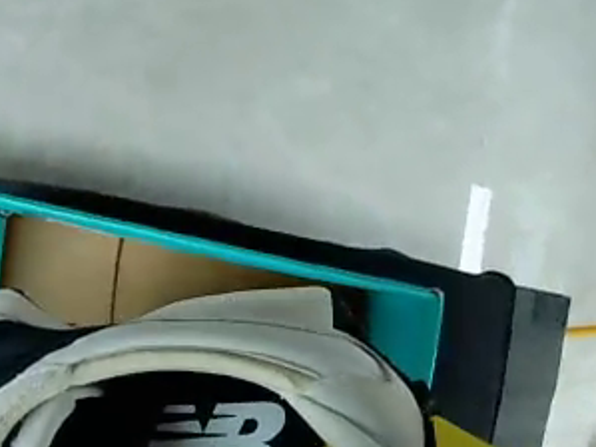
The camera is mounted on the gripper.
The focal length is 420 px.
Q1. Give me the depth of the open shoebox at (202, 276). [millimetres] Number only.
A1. 394

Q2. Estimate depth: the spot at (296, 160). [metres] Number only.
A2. 1.213

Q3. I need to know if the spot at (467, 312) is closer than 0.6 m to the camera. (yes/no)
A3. Yes.

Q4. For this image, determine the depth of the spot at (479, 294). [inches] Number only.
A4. 17.9

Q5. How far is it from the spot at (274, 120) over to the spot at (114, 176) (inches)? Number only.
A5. 19.3

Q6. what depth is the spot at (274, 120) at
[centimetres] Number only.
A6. 121.2

